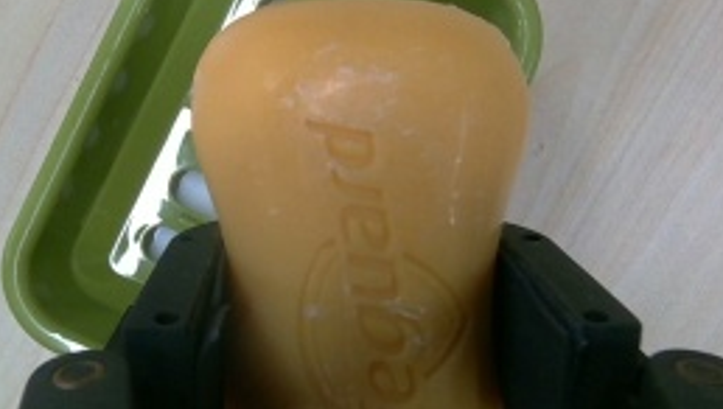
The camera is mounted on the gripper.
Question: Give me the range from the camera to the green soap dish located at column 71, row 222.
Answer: About 5.6 inches

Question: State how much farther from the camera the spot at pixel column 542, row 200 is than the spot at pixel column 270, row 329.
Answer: About 4.0 inches

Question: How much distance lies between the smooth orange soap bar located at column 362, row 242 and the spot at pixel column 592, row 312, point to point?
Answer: About 1.1 inches

